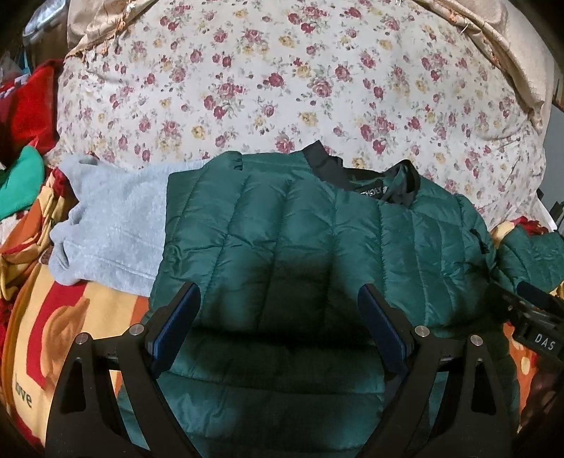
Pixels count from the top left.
(1) From the camera's viewpoint, is the spot at x=357, y=91 closer in than the spot at x=392, y=251? (Y/N)
Solution: N.
(2) depth of the spot at x=200, y=239
Solution: 182 mm.
(3) Report the depth value at the spot at x=417, y=118.
Solution: 296 mm.
(4) Tell me if the spot at x=107, y=264 is beyond 400 mm from the camera. (Y/N)
Solution: N.
